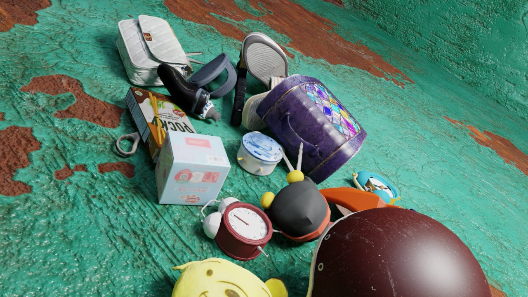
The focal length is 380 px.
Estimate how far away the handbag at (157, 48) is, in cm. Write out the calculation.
Edges: (139, 15), (162, 85)
True size ~ 17.1 cm
Size in the image = sqrt((162 - 139)**2 + (85 - 15)**2) = 74 px
Depth = focal length * true size / size in the image = 380 * 17.1 / 74 = 87.8 cm
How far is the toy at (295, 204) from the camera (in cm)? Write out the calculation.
Edges: (283, 187), (317, 239)
True size ~ 10.3 cm
Size in the image = sqrt((317 - 283)**2 + (239 - 187)**2) = 62 px
Depth = focal length * true size / size in the image = 380 * 10.3 / 62 = 63.1 cm
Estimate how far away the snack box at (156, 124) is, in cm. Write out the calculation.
Edges: (129, 89), (196, 132)
True size ~ 15.1 cm
Size in the image = sqrt((196 - 129)**2 + (132 - 89)**2) = 80 px
Depth = focal length * true size / size in the image = 380 * 15.1 / 80 = 71.7 cm
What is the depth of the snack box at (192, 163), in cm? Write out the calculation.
Edges: (155, 167), (230, 167)
True size ~ 12.2 cm
Size in the image = 230 - 155 = 75 px
Depth = focal length * true size / size in the image = 380 * 12.2 / 75 = 61.8 cm
